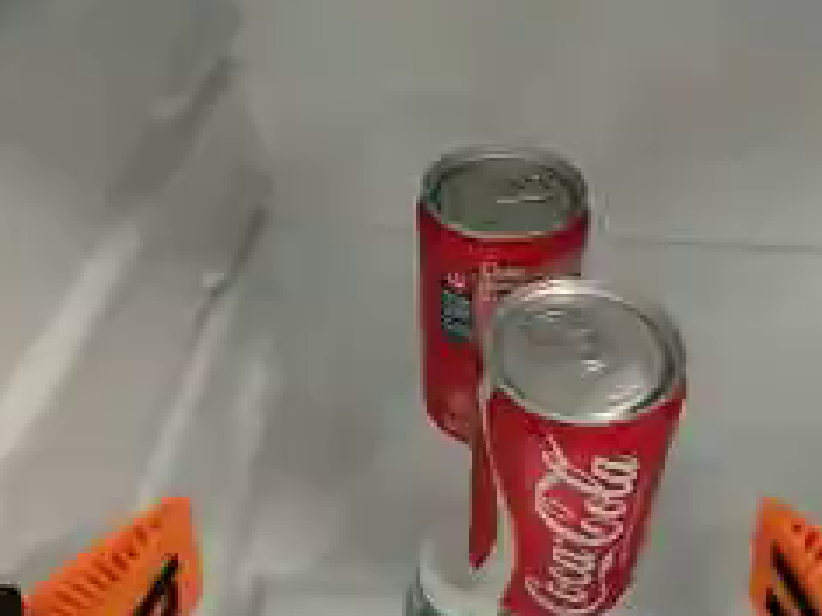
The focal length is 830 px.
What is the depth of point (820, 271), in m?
0.45
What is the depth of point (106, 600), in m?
0.15
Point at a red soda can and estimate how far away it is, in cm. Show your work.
Pixel: (585, 372)
Endpoints: (478, 444), (662, 460)
Size in pixels = sqrt((662 - 478)**2 + (460 - 444)**2) = 185 px
Physical size ~ 5.0 cm
Depth = focal length * physical size / size in pixels = 830 * 5.0 / 185 = 22.4 cm
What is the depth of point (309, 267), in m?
0.47
